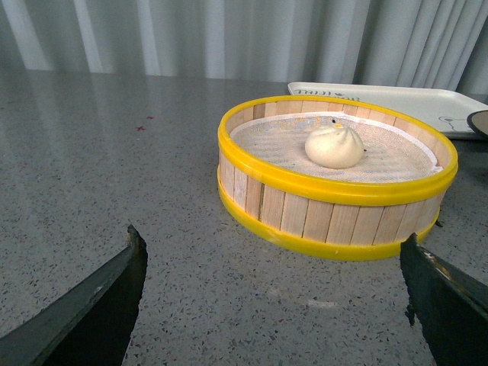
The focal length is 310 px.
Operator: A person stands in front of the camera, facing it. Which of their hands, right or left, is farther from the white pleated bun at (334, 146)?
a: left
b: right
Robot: b: right
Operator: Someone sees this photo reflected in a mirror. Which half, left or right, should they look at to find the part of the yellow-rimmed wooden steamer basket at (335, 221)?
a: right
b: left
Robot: b: left
